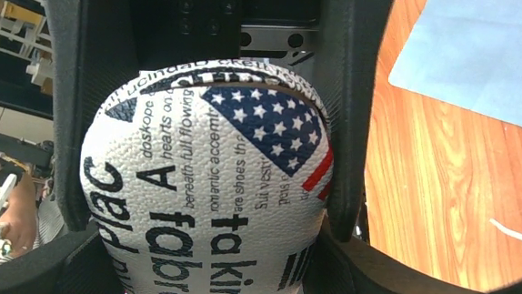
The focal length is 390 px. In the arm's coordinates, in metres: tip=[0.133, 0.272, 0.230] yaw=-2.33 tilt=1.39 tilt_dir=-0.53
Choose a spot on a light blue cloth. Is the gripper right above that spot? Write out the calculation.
Light blue cloth: pixel (517, 25)
Spot straight below the gripper: (463, 263)
Gap right in the image ≈ 0.076 m
Gap up in the image ≈ 0.160 m
Image right, in the arm's axes = (cos(yaw), sin(yaw)) = (cos(-2.33), sin(-2.33)) = (-0.688, -0.725)
Image up, in the arm's axes = (-sin(yaw), cos(yaw)) = (0.725, -0.688)
Move = gap right × image right + gap up × image up = 0.076 × (-0.688, -0.725) + 0.160 × (0.725, -0.688) = (0.064, -0.165) m
Target = tip + move = (0.133, 0.272) + (0.064, -0.165) = (0.197, 0.107) m
Length of the move = √(0.064² + (-0.165)²) = 0.177 m
Lined up (within 0.02 m)? 0.177 ≥ 0.02, so no
